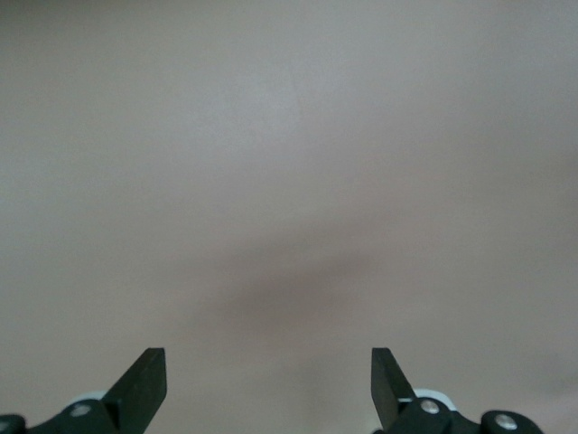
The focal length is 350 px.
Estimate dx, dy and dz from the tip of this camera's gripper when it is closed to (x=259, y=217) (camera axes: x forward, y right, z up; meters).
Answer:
(0.418, -0.043, 0.068)

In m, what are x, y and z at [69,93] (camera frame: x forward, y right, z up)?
(0.538, -0.345, 0.197)

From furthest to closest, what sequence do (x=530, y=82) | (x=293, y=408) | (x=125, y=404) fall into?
(x=293, y=408) > (x=530, y=82) > (x=125, y=404)

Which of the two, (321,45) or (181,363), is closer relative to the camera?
(321,45)

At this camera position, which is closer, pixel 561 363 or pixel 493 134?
pixel 493 134

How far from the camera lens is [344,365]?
0.634 metres

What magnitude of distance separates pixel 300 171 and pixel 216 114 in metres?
0.161

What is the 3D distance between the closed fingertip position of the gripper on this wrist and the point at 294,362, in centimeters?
50.2

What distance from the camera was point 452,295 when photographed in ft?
2.033

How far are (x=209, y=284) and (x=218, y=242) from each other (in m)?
0.075

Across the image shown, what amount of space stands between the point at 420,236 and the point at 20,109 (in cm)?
67.5

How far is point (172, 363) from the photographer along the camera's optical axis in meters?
0.620

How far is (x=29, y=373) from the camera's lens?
611 millimetres

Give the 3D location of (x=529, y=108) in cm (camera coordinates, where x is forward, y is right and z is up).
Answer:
(57.0, 39.1, 18.4)

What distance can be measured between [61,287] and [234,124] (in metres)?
0.402

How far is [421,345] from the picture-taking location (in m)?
0.633

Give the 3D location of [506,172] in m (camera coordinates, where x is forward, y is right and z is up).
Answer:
(0.586, 0.362, 0.082)

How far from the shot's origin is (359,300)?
0.614m

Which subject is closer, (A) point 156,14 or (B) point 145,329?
(A) point 156,14

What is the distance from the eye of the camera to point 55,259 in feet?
1.903

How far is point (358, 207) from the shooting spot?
58.6 centimetres

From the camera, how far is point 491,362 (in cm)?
64.5

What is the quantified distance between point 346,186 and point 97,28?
1.487 feet

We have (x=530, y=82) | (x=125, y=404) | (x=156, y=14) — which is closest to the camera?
(x=125, y=404)

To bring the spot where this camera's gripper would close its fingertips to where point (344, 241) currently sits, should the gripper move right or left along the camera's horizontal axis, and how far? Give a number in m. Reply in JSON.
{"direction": "right", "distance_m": 0.100}

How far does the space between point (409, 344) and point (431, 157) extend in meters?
0.332

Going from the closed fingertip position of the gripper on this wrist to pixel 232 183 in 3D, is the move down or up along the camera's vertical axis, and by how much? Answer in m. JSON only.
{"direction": "up", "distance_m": 0.124}
